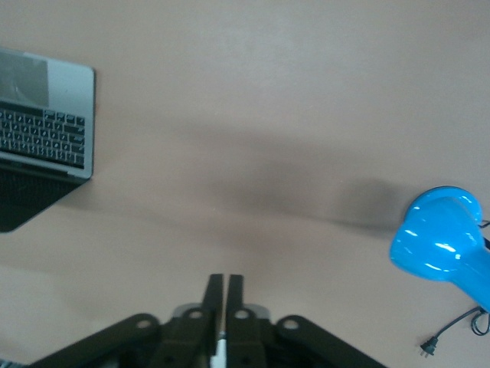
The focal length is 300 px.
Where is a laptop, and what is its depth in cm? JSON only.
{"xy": [47, 93], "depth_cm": 53.9}
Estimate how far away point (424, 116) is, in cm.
52.4
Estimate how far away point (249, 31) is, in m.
0.496
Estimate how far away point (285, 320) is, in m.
0.112
